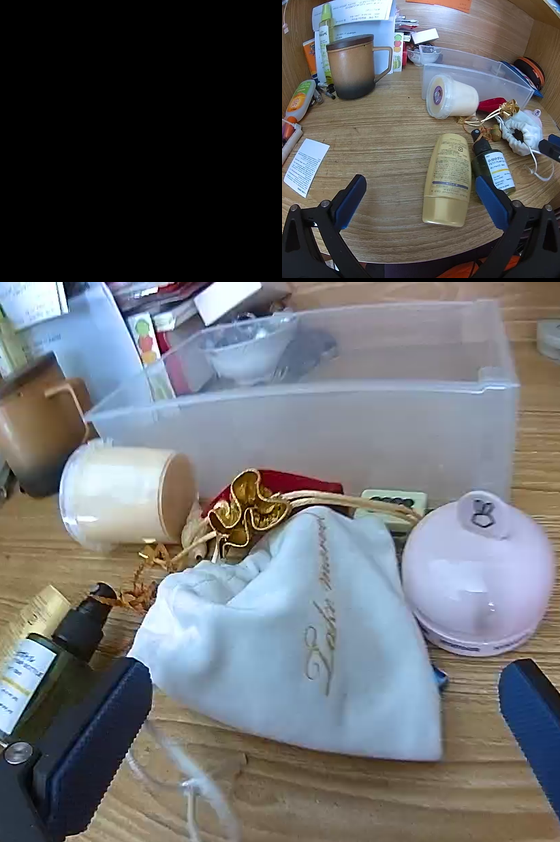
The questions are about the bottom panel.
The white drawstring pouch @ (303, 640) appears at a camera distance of 4.8 in.
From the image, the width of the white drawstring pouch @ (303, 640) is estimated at 3.5 in.
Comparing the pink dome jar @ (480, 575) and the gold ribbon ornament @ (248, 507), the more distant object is the gold ribbon ornament.
